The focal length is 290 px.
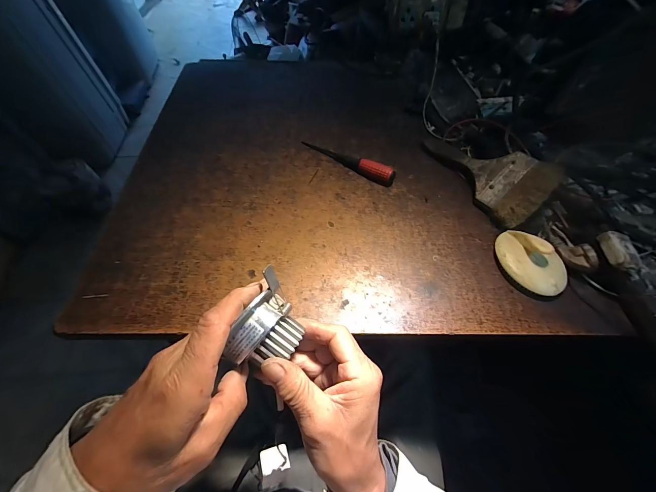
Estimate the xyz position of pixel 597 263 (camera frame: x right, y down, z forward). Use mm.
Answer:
(334, 21, 357)

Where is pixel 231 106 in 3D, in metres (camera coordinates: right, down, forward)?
(-0.186, -0.268, 0.555)

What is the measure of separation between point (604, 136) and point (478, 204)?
1.187 ft

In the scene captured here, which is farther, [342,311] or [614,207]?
[614,207]

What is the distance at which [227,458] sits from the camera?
47.0 cm

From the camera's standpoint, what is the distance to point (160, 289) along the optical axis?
345 mm

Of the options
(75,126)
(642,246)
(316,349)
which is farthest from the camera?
(75,126)

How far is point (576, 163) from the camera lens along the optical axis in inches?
18.56

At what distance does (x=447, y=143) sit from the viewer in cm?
49.7

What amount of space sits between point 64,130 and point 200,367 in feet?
5.856

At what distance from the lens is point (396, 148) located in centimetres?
50.9

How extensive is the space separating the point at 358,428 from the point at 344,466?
1.05 inches

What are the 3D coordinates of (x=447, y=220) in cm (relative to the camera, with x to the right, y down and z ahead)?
(17.5, -3.7, 42.1)

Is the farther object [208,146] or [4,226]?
[4,226]

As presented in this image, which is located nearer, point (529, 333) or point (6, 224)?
point (529, 333)

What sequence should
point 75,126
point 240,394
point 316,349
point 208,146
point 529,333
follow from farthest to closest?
point 75,126 → point 208,146 → point 529,333 → point 316,349 → point 240,394

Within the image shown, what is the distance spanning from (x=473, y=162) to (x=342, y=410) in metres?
0.404

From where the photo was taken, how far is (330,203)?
0.429 meters

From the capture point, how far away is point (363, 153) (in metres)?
0.495

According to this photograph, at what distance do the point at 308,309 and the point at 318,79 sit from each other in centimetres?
51.9

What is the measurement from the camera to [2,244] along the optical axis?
1.181 m

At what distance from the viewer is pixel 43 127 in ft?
4.289

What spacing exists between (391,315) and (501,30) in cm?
59.4
